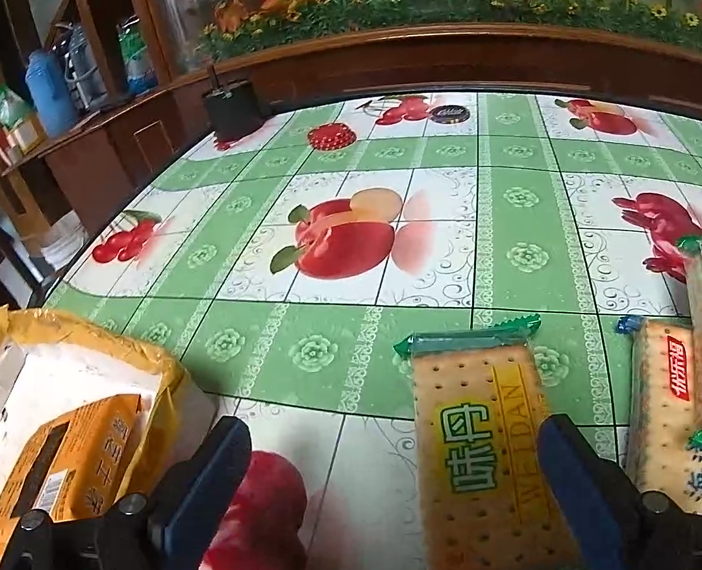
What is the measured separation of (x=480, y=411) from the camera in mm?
122

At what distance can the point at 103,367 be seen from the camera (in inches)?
6.99

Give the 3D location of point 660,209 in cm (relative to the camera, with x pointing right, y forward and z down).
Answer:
(20.0, 20.2, -5.4)

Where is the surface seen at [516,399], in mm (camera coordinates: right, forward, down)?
(55, 122, 38)

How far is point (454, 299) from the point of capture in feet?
0.605

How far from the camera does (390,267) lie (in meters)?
0.210

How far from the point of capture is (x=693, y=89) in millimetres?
712

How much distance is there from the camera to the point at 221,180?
0.337m

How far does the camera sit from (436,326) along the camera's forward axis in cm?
17.5

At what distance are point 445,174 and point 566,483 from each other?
22.8 centimetres

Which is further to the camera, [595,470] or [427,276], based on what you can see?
[427,276]

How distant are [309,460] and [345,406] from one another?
0.087 ft

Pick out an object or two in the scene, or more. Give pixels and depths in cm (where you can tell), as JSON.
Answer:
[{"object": "orange pack", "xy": [61, 462]}, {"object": "green-wrapped cracker pack", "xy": [488, 469], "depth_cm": 10.7}, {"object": "wooden cabinet", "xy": [478, 51], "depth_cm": 86.5}, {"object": "black holder", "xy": [230, 107], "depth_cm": 38.8}, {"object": "fruit-print tablecloth", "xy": [349, 246], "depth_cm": 23.0}]

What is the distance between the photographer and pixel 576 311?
0.164 meters

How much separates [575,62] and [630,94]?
19.2cm

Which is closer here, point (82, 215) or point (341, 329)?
point (341, 329)

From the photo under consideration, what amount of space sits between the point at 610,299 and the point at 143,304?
268 millimetres

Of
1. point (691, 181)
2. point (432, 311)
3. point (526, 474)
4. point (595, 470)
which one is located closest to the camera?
point (595, 470)
